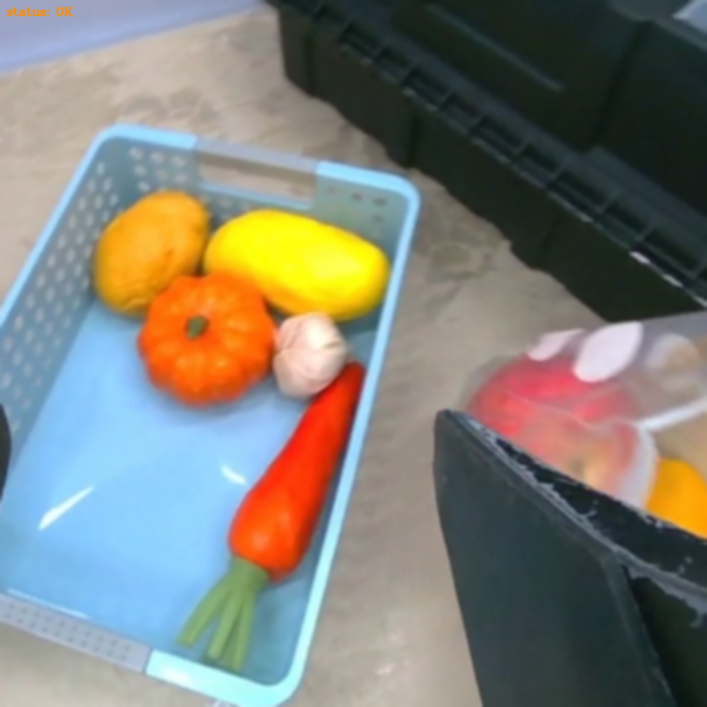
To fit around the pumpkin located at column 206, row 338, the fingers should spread 8.0 cm.
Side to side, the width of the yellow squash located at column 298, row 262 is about 6.2 cm.
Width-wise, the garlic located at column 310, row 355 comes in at 4.6 cm.
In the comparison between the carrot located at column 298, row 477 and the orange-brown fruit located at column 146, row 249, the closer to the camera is the carrot.
